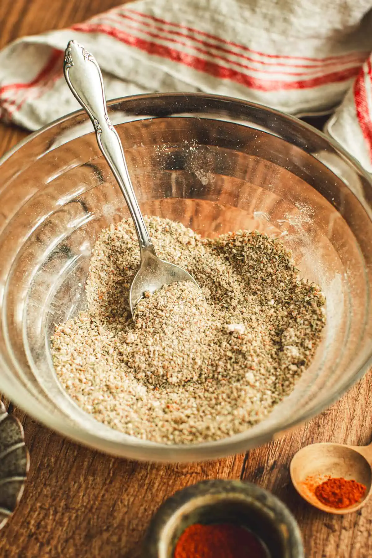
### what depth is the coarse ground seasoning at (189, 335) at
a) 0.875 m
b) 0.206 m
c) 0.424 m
c

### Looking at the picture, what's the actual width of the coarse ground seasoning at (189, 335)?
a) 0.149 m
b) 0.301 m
a

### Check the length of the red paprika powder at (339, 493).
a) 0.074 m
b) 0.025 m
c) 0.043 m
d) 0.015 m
b

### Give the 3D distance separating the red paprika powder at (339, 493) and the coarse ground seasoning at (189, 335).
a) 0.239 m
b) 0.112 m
b

